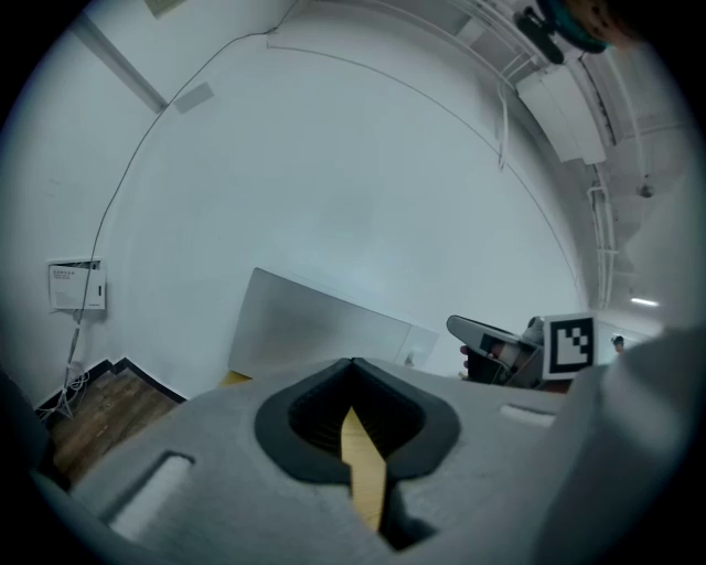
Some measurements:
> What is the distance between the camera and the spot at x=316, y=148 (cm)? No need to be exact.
Approx. 56 cm.
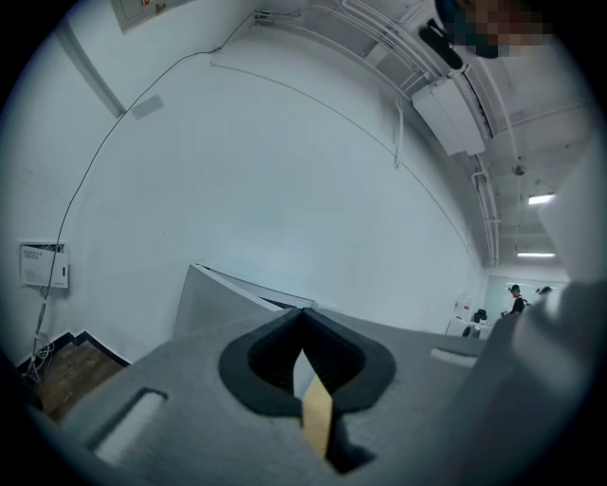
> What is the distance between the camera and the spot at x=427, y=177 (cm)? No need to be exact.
Approx. 122 cm.
